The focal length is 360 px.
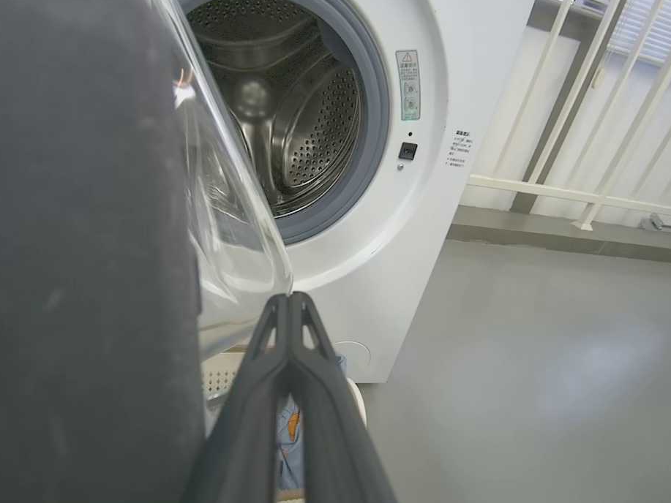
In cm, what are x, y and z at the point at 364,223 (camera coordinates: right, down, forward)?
(3.9, -3.9, 50.8)

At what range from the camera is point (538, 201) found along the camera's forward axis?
4.667 feet

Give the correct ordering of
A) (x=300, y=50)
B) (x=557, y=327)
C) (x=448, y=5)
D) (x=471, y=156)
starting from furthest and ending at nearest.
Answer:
1. (x=557, y=327)
2. (x=300, y=50)
3. (x=471, y=156)
4. (x=448, y=5)

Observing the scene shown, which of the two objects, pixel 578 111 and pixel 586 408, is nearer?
pixel 586 408

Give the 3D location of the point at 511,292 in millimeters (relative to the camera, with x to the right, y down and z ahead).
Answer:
(508, 120, 1116)

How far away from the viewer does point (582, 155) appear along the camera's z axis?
127.7 centimetres

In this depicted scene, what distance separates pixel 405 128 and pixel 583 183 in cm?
120.0

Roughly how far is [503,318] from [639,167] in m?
0.822

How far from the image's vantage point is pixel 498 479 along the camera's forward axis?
0.593 metres

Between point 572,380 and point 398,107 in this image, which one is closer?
point 398,107

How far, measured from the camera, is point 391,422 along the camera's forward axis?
2.095 ft

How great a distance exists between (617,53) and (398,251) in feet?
3.713

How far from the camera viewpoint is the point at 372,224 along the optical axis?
1.674 ft

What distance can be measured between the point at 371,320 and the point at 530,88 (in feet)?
3.324

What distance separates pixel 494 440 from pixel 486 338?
0.281m

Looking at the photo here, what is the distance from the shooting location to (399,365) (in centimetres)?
75.8

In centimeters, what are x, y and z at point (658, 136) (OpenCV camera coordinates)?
(105.7, -37.8, 123.6)

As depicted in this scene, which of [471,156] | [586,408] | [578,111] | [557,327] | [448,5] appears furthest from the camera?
[578,111]

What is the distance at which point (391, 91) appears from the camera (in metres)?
0.421

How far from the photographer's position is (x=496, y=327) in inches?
37.33

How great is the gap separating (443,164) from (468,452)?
1.551ft

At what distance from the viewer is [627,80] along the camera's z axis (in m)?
1.153
